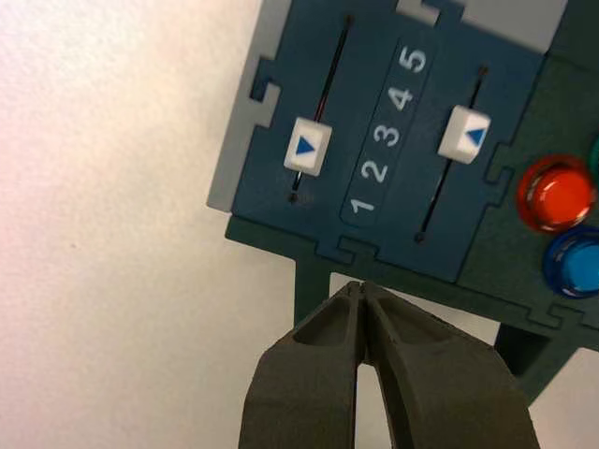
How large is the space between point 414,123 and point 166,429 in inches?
10.38

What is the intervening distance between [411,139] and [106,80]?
0.598 feet

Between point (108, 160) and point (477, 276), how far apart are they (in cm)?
21.6

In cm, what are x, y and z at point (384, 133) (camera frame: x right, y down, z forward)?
(3.4, -3.6, 16.0)

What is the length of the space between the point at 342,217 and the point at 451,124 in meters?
0.056

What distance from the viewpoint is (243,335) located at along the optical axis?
0.898 ft

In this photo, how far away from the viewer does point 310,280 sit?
0.565 feet

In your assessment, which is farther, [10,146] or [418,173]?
[10,146]

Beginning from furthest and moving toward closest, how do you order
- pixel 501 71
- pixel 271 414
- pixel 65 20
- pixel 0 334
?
1. pixel 0 334
2. pixel 65 20
3. pixel 501 71
4. pixel 271 414

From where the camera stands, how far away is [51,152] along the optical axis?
252mm

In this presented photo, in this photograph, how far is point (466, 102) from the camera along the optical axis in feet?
0.513

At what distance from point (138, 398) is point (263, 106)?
0.227 m

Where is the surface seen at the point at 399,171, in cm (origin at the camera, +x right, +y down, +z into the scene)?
(4.1, -2.2, 16.2)

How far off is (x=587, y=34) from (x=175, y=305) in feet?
0.856

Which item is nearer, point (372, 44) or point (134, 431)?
point (372, 44)

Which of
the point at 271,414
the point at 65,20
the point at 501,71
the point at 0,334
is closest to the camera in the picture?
the point at 271,414

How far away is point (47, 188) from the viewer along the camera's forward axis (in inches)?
10.08

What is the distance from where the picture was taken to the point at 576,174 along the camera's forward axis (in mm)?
152

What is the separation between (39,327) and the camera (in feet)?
0.900

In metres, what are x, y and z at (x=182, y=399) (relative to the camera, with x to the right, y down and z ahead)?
(-0.079, 0.120, 0.283)

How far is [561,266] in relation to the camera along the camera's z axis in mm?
163

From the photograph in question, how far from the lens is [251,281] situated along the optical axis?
0.873 ft
